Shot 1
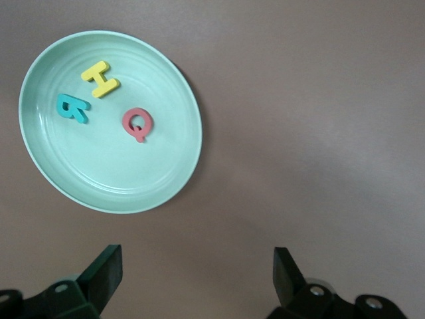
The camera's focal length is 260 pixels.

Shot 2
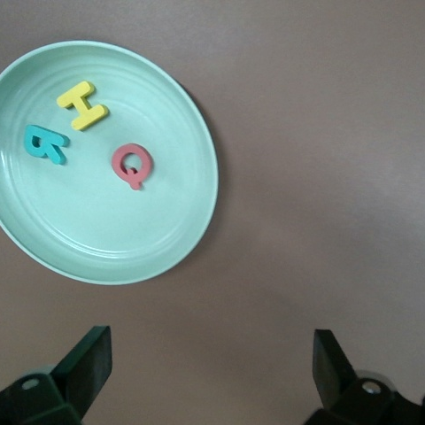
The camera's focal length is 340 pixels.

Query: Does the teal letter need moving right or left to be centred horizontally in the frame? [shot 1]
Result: Right.
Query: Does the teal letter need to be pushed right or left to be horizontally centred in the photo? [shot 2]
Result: Right.
